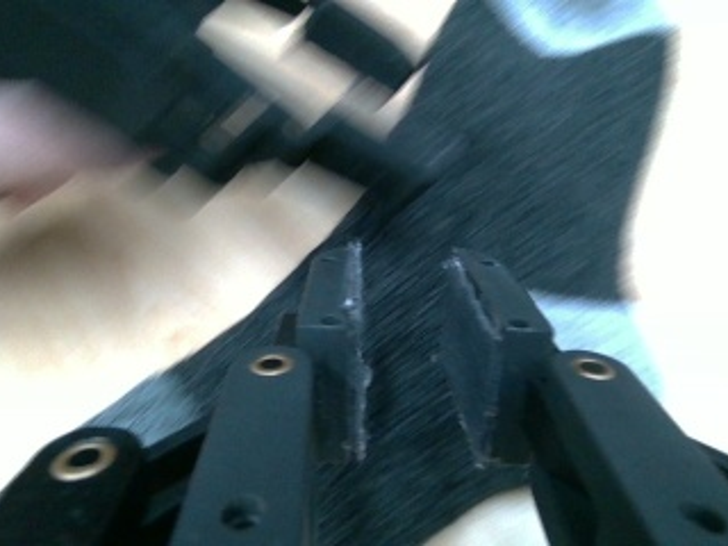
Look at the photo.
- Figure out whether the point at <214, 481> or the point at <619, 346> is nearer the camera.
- the point at <214, 481>
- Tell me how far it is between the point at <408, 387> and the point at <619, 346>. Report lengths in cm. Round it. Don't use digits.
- six centimetres
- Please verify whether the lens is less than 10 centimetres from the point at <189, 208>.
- no
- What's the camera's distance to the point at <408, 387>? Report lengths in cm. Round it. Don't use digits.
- fifteen centimetres
